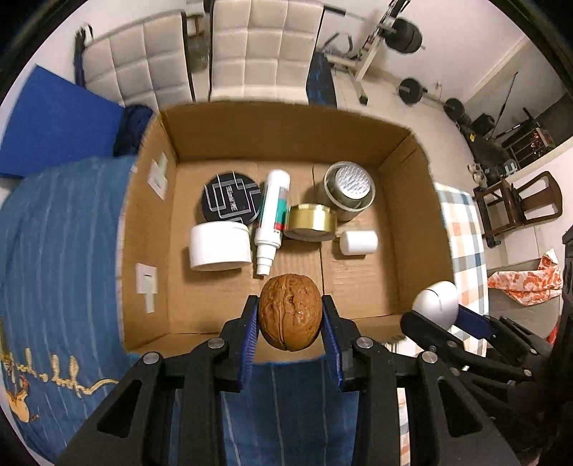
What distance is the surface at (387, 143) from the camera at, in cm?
26.9 centimetres
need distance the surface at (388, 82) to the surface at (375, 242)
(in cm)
229.8 centimetres
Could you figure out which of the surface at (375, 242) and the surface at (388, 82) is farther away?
the surface at (388, 82)
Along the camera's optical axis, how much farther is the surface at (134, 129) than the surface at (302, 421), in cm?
26.5 centimetres
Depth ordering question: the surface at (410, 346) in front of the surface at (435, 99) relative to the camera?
yep
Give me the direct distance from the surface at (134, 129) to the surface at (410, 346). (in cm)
87.1 centimetres
